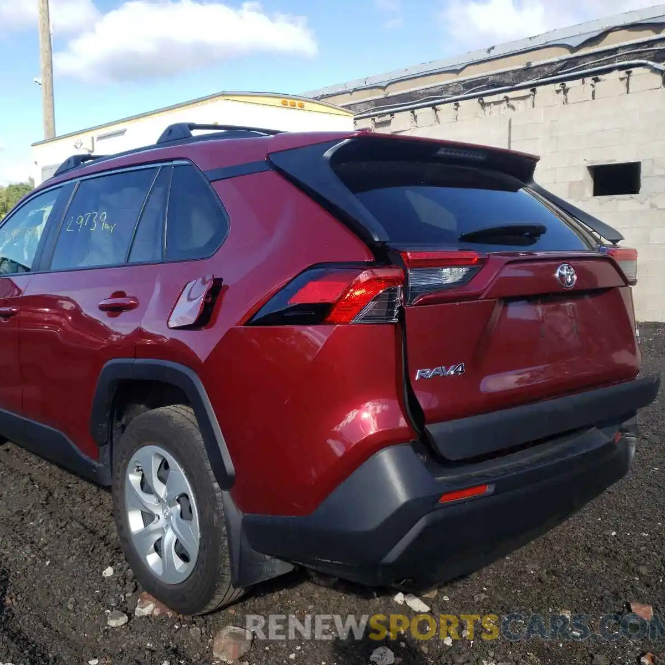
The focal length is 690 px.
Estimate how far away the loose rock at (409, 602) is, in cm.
288.5
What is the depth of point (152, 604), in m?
2.936
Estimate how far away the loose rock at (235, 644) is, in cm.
265.0
